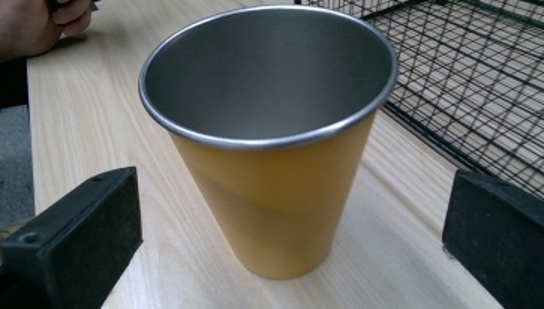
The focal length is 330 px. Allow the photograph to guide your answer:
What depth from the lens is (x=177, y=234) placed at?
0.636ft

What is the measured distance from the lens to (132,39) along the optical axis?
14.73 inches

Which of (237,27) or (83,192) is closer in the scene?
(83,192)

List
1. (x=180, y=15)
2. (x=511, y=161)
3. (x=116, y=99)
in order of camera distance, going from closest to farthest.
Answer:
(x=511, y=161) → (x=116, y=99) → (x=180, y=15)

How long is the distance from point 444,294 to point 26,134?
161.7 centimetres

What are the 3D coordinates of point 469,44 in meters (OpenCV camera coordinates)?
(0.189, -0.105, 0.317)

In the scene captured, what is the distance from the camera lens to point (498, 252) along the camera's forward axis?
73 mm

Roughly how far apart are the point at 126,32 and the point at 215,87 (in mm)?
306

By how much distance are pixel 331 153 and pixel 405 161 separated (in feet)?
0.49

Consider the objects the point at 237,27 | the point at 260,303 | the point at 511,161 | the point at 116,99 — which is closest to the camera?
the point at 237,27

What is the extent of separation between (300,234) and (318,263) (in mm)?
49

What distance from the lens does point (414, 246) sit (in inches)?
7.14

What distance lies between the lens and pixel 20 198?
1.08m

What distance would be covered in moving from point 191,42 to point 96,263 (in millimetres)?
95

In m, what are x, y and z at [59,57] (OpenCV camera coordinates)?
(-0.241, -0.110, 0.357)

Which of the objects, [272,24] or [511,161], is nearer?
[272,24]

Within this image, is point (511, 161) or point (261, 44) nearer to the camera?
point (261, 44)

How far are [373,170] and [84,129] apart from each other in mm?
232

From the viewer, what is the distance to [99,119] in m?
0.27

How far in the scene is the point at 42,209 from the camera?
0.21m

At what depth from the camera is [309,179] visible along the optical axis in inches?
3.96

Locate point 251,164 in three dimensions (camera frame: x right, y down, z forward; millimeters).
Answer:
(-6, 3, 90)

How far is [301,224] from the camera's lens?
0.12 m
